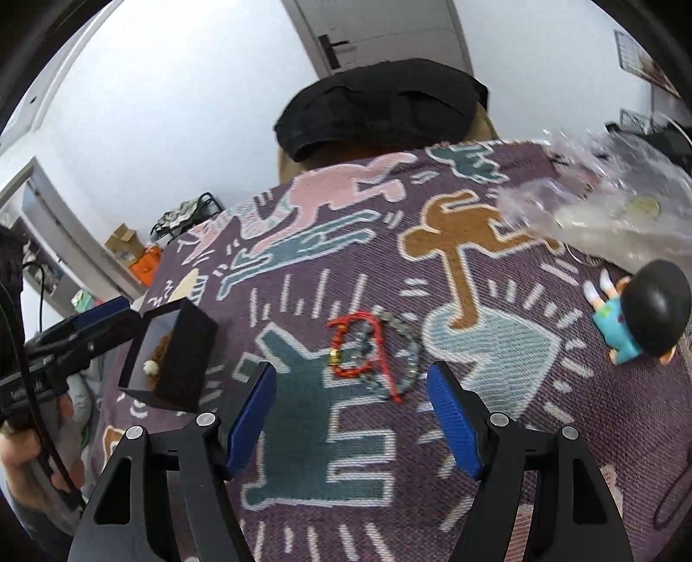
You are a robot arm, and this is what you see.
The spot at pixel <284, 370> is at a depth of 23.1 centimetres.
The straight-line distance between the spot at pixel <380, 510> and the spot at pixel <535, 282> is 22.1 centimetres.
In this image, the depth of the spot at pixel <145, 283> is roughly 217.2 centimetres.
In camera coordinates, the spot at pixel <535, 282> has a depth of 19.7 centimetres.
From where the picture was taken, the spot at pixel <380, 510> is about 13.6 centimetres away.
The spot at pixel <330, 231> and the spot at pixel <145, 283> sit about 279.6 centimetres from each other.
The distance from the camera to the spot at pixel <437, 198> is 30.7 centimetres.
